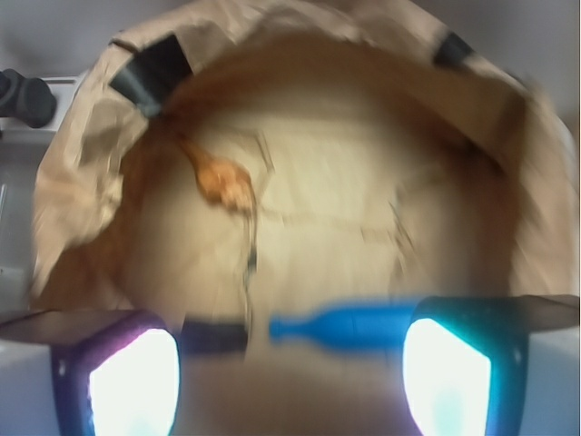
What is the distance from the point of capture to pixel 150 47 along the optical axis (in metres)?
0.134

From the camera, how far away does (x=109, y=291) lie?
0.662 ft

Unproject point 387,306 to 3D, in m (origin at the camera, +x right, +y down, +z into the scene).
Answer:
(0.073, 0.055, 0.195)

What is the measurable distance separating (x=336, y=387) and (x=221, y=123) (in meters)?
0.211

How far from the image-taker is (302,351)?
0.689ft

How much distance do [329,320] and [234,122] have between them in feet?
0.524

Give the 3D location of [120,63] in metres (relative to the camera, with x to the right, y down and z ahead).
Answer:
(-0.071, -0.072, 0.130)

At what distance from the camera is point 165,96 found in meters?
0.143

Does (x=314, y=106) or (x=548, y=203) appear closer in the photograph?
(x=548, y=203)

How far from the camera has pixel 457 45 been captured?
123 millimetres

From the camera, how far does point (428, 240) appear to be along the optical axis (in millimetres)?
218

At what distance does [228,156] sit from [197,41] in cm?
9.4

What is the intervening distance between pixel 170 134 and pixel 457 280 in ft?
0.788

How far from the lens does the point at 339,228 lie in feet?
0.732

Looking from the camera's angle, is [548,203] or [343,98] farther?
[343,98]

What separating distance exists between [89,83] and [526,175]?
0.194m

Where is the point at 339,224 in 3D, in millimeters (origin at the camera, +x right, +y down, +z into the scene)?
(48, 2, 223)

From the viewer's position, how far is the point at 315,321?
203 mm

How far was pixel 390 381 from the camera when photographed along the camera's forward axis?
0.202 m

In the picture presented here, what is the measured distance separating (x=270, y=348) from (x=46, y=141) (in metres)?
0.273
